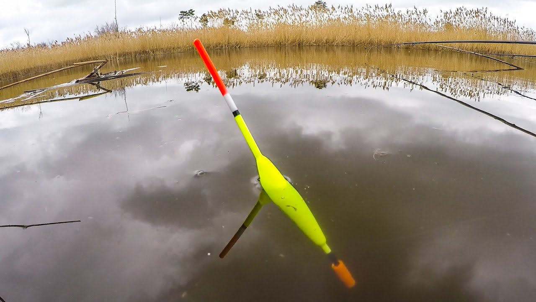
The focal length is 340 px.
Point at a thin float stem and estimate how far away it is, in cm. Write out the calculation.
Pixel: (228, 99)
Edges: (195, 40), (258, 156)
Apparent size = sqrt((258 - 195)^2 + (156 - 40)^2) = 132 px
Real size: about 9.5 cm
Depth = focal length * real size / apparent size = 340 * 9.5 / 132 = 24.5 cm
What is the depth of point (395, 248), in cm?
18.7
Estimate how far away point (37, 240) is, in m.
0.211
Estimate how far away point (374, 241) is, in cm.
19.1
